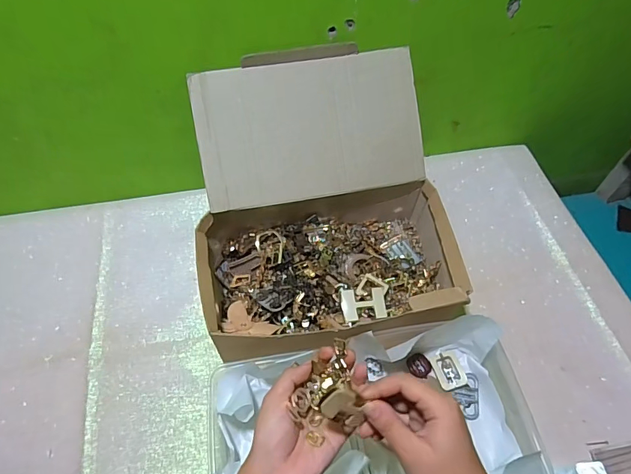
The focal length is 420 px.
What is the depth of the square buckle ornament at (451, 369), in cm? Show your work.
Endpoints: (439, 352), (459, 388)
True size ≈ 5.4 cm
Apparent size = sqrt((459 - 439)^2 + (388 - 352)^2) = 41 px
Distance from the camera = focal length * true size / apparent size = 420 * 5.4 / 41 = 55.3 cm
